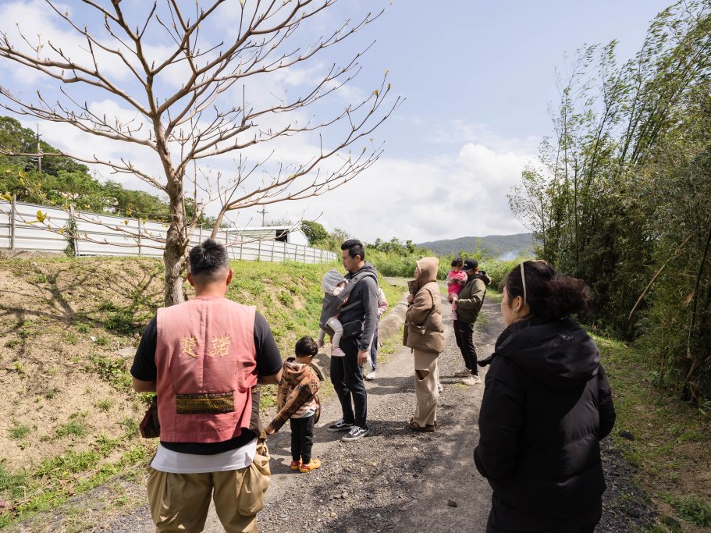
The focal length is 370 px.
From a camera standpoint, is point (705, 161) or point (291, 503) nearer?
point (291, 503)

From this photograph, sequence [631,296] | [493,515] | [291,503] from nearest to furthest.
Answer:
[493,515] → [291,503] → [631,296]

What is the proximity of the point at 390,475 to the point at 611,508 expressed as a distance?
177 cm

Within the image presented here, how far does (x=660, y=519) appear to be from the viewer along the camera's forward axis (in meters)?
2.86

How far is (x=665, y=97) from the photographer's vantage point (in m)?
7.54

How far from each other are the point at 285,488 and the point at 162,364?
7.24ft

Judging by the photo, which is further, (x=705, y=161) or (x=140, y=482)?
(x=705, y=161)

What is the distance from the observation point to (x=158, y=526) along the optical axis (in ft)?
5.33

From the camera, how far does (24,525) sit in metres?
2.82

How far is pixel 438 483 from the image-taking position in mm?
3277

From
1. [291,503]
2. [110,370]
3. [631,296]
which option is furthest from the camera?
[631,296]

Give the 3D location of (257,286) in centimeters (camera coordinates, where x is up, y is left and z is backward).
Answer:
(-45, 214, -807)

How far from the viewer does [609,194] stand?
9566 millimetres

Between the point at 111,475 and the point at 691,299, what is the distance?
6.55 metres

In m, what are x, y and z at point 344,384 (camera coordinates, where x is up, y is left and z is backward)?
(-1.27, 0.12, -3.98)

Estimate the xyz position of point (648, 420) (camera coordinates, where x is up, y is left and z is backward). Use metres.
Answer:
(-1.87, -3.57, -4.54)

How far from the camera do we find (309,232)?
43.3m

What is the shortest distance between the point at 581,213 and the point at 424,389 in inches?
365

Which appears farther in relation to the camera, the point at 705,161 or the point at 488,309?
the point at 488,309

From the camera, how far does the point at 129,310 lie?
18.6 feet

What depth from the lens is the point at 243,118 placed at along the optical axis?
441cm

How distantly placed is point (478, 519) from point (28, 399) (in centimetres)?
455

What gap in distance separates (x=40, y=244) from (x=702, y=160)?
11.0 m
